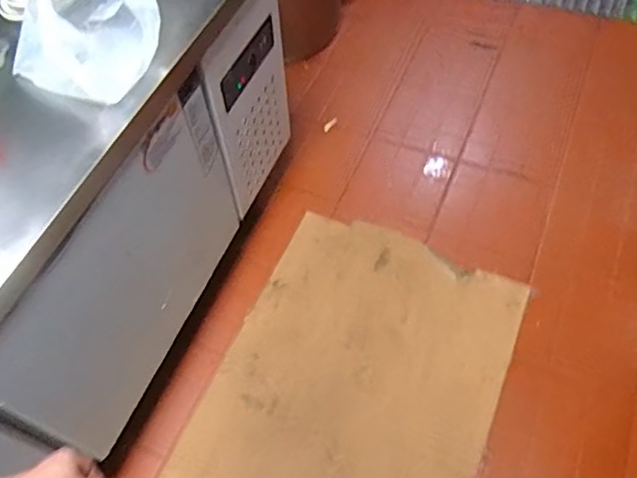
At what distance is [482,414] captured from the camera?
4.510 feet

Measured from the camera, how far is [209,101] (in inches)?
44.71

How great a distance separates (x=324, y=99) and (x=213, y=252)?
35.94 inches

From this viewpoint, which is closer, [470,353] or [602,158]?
[470,353]

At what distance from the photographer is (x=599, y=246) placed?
1645mm

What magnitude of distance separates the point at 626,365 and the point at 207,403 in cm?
108.7

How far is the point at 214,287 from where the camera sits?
1.441m

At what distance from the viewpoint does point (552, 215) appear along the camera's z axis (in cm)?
170.4

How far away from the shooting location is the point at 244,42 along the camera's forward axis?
121.2 centimetres

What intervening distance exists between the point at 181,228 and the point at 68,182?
14.68 inches

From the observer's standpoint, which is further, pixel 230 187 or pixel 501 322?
pixel 501 322

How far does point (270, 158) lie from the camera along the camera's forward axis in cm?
156.5

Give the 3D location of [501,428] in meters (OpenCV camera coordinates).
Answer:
(0.439, 0.458, 1.358)

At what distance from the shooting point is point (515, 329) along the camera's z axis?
4.842 ft

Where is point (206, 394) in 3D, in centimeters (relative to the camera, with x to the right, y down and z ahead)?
(-29.4, 40.7, 140.2)

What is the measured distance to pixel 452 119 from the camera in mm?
1978

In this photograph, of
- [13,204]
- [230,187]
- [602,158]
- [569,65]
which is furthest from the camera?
[569,65]

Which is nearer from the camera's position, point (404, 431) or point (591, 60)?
point (404, 431)

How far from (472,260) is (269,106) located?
72.1 cm

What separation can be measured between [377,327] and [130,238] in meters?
0.744

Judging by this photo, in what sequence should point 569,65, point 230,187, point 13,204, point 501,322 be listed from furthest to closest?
point 569,65 → point 501,322 → point 230,187 → point 13,204

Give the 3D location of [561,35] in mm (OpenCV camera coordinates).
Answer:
(964, -814, 2258)

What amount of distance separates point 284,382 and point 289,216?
51.7 centimetres
